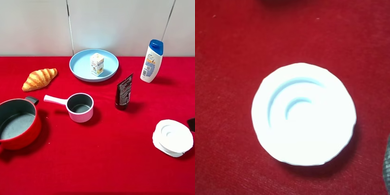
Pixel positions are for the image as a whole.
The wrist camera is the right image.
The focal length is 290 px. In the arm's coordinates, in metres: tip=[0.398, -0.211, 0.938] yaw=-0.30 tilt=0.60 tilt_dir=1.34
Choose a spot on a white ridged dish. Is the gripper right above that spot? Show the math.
White ridged dish: at (304, 113)
Spot straight below the gripper: (272, 146)
Offset right in the image ≈ 0.034 m
Offset up in the image ≈ 0.035 m
Image right, in the arm's axes = (cos(yaw), sin(yaw)) = (cos(-0.30), sin(-0.30)) = (0.955, -0.296)
Image up, in the arm's axes = (-sin(yaw), cos(yaw)) = (0.296, 0.955)
Move = offset right × image right + offset up × image up = 0.034 × (0.955, -0.296) + 0.035 × (0.296, 0.955) = (0.043, 0.023) m
New position = tip + move = (0.398, -0.211) + (0.043, 0.023) = (0.441, -0.188) m
Length of the move = √(0.043² + 0.023²) = 0.049 m
Lined up (within 0.02 m)? 0.049 ≥ 0.02, so no
